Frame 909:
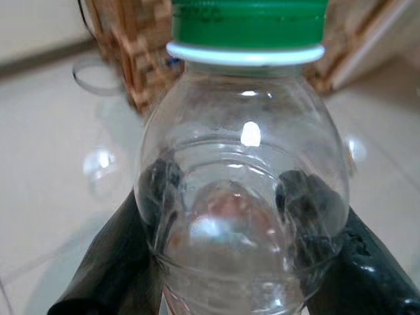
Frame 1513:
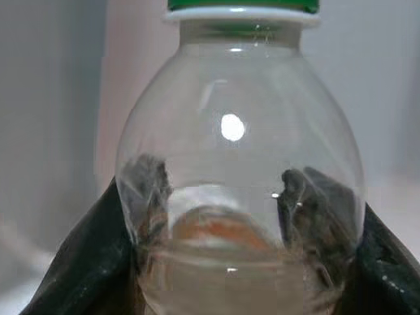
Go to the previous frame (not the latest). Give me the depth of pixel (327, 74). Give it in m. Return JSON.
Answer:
{"result_m": 0.872}
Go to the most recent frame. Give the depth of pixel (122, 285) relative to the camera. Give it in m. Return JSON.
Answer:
{"result_m": 0.062}
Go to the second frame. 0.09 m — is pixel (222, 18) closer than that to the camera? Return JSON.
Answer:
{"result": true}
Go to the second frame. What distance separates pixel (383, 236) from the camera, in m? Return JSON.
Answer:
{"result_m": 0.063}
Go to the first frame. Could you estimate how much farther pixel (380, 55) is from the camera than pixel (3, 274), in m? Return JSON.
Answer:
{"result_m": 0.318}
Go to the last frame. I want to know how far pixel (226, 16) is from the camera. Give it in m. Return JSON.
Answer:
{"result_m": 0.061}
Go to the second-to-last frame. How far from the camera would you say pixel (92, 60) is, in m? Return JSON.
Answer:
{"result_m": 0.913}
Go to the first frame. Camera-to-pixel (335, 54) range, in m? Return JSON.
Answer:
{"result_m": 0.798}
